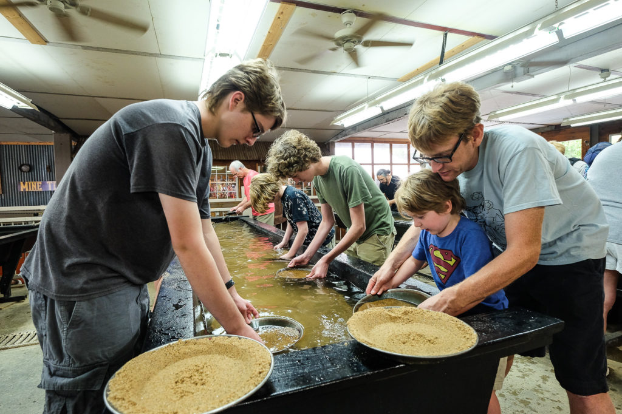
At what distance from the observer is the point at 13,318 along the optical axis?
4074mm

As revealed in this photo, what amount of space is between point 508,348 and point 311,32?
4.08 meters

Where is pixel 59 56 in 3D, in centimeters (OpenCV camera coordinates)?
(-366, -219, 444)

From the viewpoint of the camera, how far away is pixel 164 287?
1901 millimetres

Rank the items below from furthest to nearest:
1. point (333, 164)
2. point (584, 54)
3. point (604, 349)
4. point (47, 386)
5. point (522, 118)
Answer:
point (522, 118)
point (584, 54)
point (333, 164)
point (604, 349)
point (47, 386)

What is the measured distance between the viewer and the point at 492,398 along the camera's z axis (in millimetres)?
1505

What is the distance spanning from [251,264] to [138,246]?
1963 millimetres

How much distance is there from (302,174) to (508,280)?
175 centimetres

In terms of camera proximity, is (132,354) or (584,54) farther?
(584,54)

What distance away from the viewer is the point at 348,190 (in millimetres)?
2490

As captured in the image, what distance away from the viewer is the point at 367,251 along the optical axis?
273 cm

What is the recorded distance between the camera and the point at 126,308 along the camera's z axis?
106 centimetres

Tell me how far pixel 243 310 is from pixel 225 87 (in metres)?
1.06

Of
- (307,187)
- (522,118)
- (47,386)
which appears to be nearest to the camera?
(47,386)

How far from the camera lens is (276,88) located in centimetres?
126

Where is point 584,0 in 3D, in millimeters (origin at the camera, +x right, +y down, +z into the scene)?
(2378, -1801, 2658)

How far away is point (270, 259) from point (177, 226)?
2222 mm

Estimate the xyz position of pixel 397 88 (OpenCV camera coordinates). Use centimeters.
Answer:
(139, -190, 489)

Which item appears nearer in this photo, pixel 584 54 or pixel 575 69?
pixel 584 54

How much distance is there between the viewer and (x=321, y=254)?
9.11ft

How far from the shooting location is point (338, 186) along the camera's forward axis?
258cm

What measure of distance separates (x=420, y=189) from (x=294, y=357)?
0.94 m
